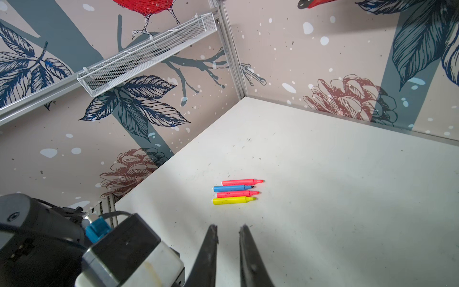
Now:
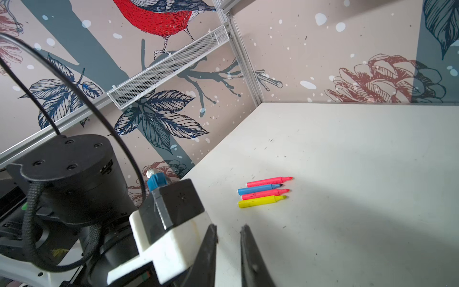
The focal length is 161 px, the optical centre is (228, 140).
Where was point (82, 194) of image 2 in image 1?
moved
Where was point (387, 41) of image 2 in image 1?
[360, 64]
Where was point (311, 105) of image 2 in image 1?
[289, 109]
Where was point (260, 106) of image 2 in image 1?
[243, 100]
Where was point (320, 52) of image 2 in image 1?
[304, 60]
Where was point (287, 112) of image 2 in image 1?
[267, 112]
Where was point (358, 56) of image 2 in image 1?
[335, 72]
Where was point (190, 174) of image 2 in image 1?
[168, 165]
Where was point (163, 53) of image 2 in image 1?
[143, 34]
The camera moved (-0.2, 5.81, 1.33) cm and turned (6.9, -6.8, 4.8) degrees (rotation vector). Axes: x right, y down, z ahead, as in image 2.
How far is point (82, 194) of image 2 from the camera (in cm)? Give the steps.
In image 1: it moved, so can't triangulate
Depth ≈ 13.1 cm
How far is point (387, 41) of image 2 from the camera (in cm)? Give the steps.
In image 1: (360, 64)
Lens distortion: small, but non-square pixels can throw off triangulation
Depth ≈ 40.1 cm
